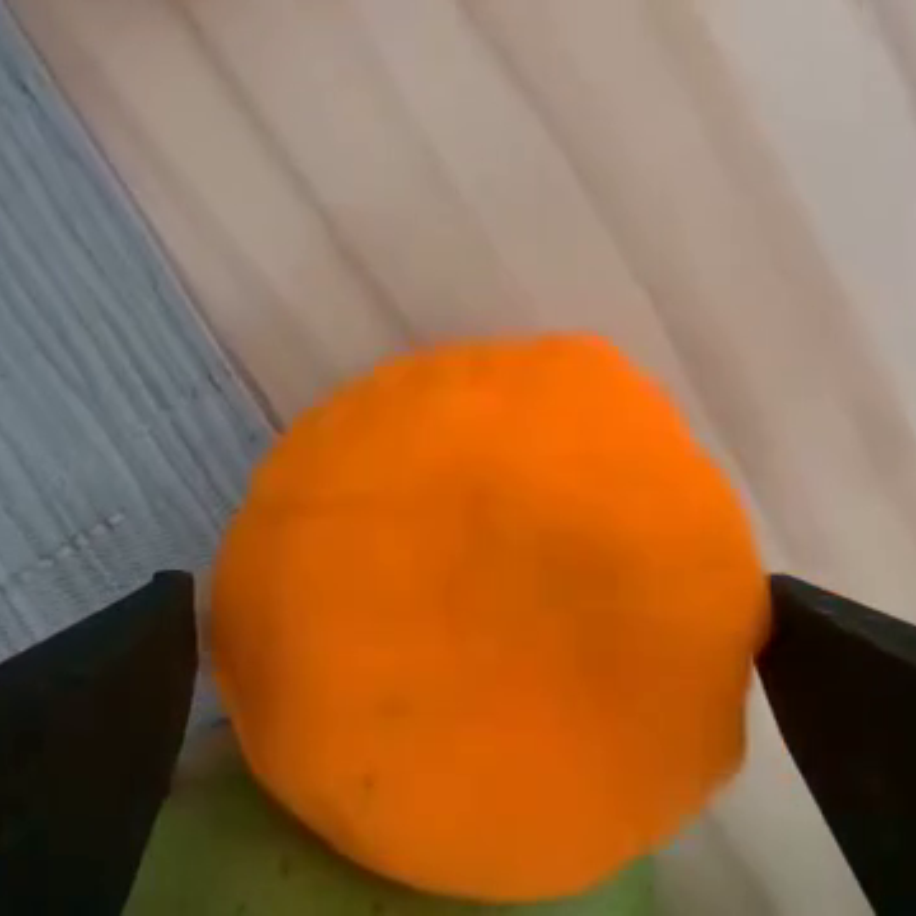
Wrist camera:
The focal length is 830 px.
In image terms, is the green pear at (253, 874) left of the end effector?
yes
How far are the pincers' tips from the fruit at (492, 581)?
0.7 inches
